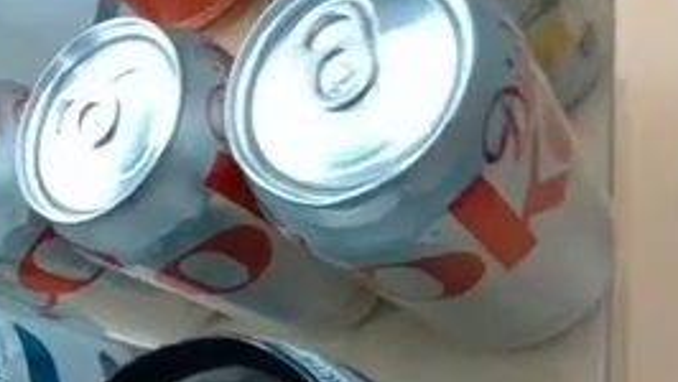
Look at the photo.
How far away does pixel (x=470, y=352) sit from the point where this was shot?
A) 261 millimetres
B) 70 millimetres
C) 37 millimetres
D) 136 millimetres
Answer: A
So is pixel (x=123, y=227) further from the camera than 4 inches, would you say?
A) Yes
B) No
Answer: A
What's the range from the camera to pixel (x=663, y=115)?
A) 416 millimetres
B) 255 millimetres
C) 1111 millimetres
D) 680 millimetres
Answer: A
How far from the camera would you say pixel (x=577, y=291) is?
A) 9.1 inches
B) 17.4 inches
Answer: A
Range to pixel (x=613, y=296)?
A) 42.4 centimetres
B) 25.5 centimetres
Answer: B
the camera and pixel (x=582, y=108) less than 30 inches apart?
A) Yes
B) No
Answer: A
